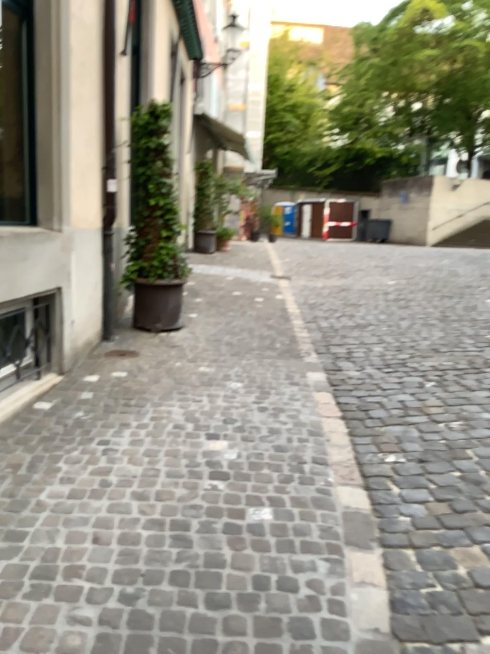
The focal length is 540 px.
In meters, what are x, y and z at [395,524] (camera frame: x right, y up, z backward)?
(0.67, -0.89, -2.40)

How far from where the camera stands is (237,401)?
3637 millimetres

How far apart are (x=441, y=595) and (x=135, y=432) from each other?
180 cm

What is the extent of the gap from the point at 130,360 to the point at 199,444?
5.04ft

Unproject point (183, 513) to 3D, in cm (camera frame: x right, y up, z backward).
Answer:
(-27, -83, -237)

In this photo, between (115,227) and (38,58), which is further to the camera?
(115,227)

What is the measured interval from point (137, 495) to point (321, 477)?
3.05 feet

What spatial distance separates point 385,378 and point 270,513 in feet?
7.14

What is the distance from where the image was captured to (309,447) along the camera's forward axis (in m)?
3.08

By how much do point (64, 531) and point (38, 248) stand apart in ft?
6.02

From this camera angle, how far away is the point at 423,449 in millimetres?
3098

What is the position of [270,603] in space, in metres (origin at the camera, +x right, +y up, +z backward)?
(0.09, -0.98, -1.89)

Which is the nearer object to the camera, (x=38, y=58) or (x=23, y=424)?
(x=23, y=424)

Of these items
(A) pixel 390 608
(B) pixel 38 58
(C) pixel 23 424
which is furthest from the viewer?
(B) pixel 38 58

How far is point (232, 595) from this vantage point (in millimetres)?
1913

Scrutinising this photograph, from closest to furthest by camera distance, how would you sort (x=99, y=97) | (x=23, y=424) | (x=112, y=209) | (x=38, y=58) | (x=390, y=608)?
(x=390, y=608) → (x=23, y=424) → (x=38, y=58) → (x=99, y=97) → (x=112, y=209)

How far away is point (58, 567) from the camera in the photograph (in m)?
2.00

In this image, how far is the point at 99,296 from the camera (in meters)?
4.45

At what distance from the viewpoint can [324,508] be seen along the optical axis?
2.49m

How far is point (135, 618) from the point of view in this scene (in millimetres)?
1790

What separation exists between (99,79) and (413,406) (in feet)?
11.5

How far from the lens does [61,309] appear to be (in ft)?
12.6
